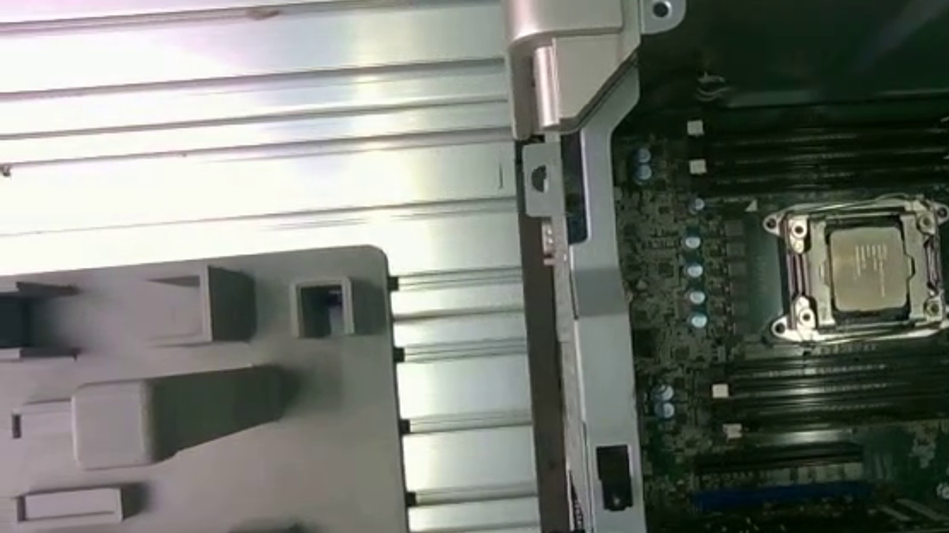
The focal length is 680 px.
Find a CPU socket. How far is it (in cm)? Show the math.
Location: (864, 260)
Edge pixels: (785, 275), (940, 264)
Apparent size = √((940 − 785)² + (275 − 264)²) = 155 px
True size ≈ 8.4 cm
Depth = focal length × true size ÷ apparent size = 680 × 8.4 ÷ 155 = 36.9 cm
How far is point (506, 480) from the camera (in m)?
0.371
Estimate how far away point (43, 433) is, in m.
0.352
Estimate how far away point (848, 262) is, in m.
0.353
